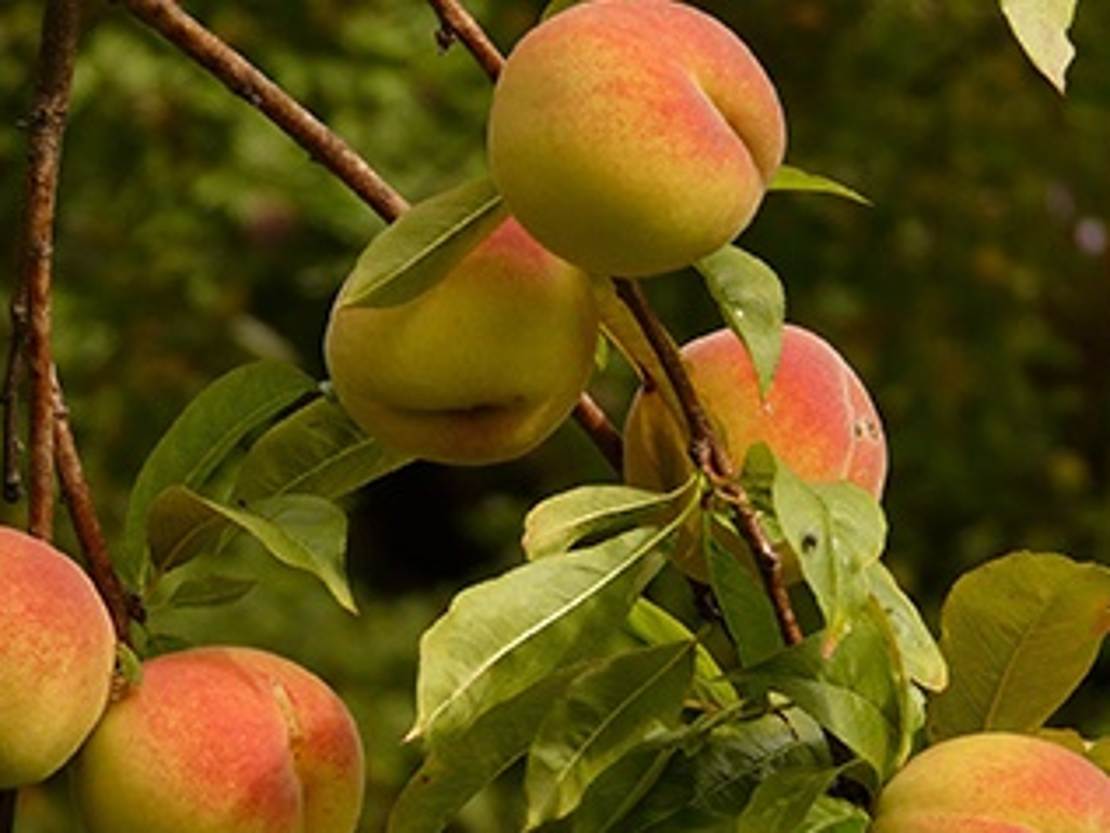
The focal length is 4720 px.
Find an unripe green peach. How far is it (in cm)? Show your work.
Position in the image: (222, 778)
Edges: (82, 817), (358, 743)
Span in the image = sqrt((358 - 82)^2 + (817 - 743)^2) = 286 px
Real span ≈ 6.3 cm
Distance from the camera = focal length * real span / span in the image = 4720 * 6.3 / 286 = 104.0 cm
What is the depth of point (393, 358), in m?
1.04
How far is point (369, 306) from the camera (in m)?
1.02
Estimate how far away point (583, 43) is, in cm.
99.6
